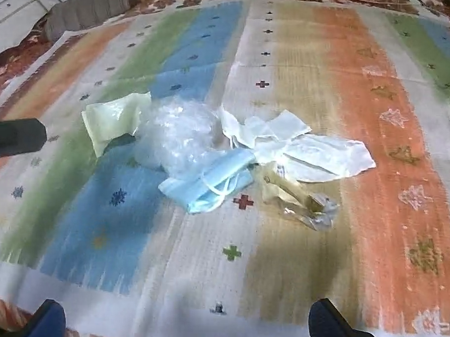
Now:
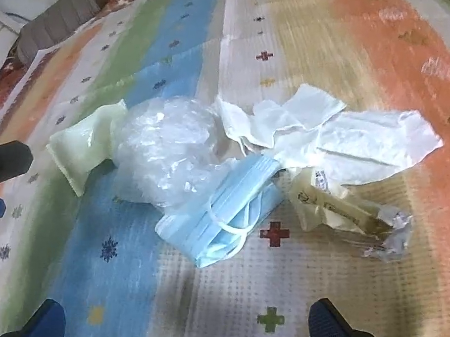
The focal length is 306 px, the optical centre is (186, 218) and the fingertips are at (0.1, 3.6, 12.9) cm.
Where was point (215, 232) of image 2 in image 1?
[203, 192]
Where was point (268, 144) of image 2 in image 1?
[249, 145]
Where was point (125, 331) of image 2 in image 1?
[123, 253]
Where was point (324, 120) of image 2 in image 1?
[293, 136]
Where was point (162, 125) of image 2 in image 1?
[180, 115]
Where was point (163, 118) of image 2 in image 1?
[181, 110]
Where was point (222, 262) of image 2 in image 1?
[204, 213]
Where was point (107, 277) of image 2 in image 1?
[113, 216]
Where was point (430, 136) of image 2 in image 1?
[367, 160]
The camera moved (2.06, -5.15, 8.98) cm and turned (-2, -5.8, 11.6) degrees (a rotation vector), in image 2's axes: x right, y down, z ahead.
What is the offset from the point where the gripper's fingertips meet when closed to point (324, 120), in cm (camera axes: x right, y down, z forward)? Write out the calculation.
Match in image 1: (293, 136)
Lens distortion: large, but it mostly cancels out here
With the camera's turn undone = (293, 136) rotated by (2, 5.8, -11.6) degrees = (309, 97)
Parallax in y = 97 - 120 = -23 px
Pixels from centre = 97 - 218 = -121 px
Depth = (focal length * move down - pixels from centre * move ahead) / parallax = (306 * (-5.15) - (-121) * 8.98) / (-23) = (-1575.9 - (-1086.58)) / (-23) = -489.32 / (-23) = 21.3 cm
Right of the camera: about 10.8 cm
Down from the camera: about -7.8 cm
From the fingertips = (right, down, depth) - fingertips = (10.8, -7.8, 21.3) - (0.1, 3.6, 12.9) = (10.7, -11.4, 8.4) cm
Is that point where the fingertips would close? no
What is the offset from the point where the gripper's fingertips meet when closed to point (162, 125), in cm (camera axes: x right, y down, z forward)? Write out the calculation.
Match in image 1: (180, 115)
Lens distortion: small
With the camera's turn undone = (180, 115) rotated by (2, 5.8, -11.6) degrees = (189, 103)
Parallax in x = 189 - 162 = 27 px
Pixels from centre = 189 - 186 = 3 px
Depth = (focal length * move right - pixels from centre * move ahead) / parallax = (306 * 2.06 - 3 * 8.98) / 27 = (630.36 - 26.94) / 27 = 603.42 / 27 = 22.3 cm
Right of the camera: about -1.8 cm
Down from the camera: about -7.1 cm
From the fingertips = (right, down, depth) - fingertips = (-1.8, -7.1, 22.3) - (0.1, 3.6, 12.9) = (-1.9, -10.7, 9.4) cm
Is that point where the fingertips would close? no
